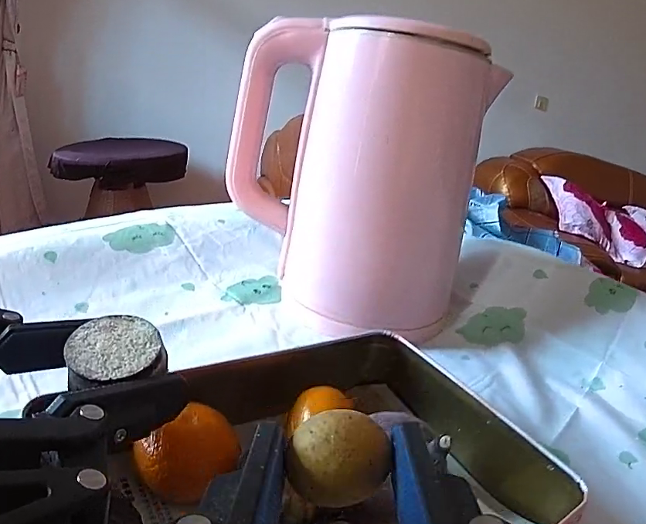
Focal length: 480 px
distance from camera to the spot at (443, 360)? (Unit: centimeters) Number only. 32.7
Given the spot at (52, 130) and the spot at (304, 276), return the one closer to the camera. spot at (304, 276)
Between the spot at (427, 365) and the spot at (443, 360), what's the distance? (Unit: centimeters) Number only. 9.2
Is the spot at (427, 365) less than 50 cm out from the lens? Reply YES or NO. YES.
